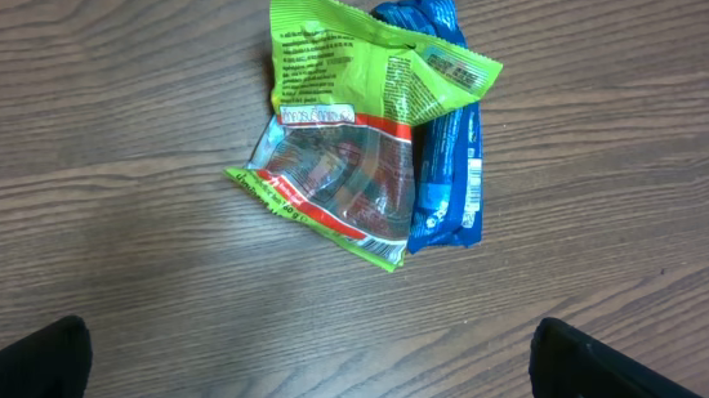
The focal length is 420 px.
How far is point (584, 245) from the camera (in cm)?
33.7
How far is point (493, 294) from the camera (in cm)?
32.1
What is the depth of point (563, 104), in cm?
33.8
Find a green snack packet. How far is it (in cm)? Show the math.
Location: (370, 76)
Opposite edges: (291, 218), (389, 26)
Span in pixels = sqrt((389 - 291)^2 + (218 - 26)^2) = 216 px
Actual span ≈ 12.7 cm
Depth = focal length * actual span / span in pixels = 420 * 12.7 / 216 = 24.7 cm
